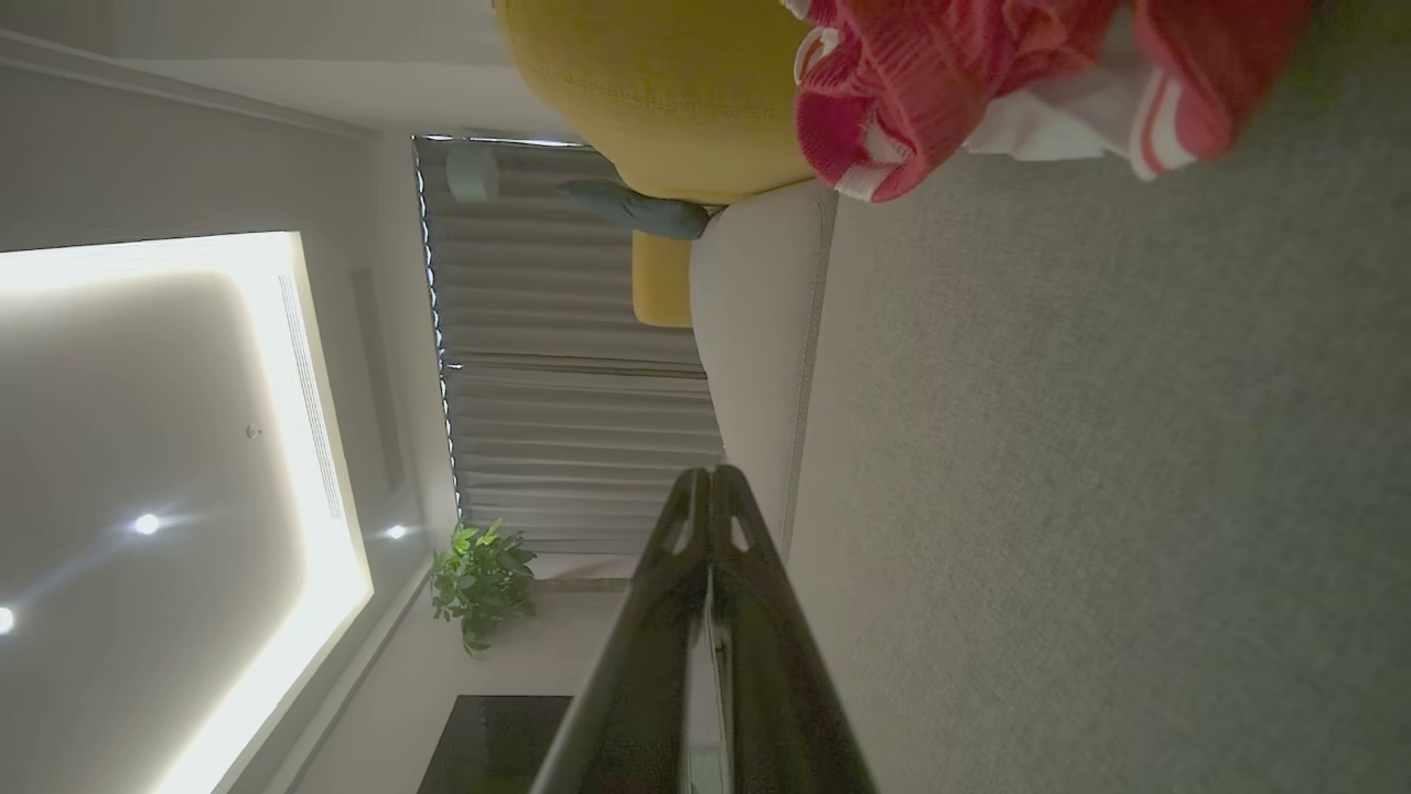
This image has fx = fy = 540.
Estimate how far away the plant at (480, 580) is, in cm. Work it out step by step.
Physical size ~ 67.6 cm
Opposite edges: (436, 614), (523, 549)
Size in pixels = sqrt((523 - 436)**2 + (614 - 549)**2) = 109 px
Depth = focal length * physical size / size in pixels = 540 * 67.6 / 109 = 334.9 cm
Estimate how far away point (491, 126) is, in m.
2.891
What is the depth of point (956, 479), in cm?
21.0
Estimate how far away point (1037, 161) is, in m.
0.170
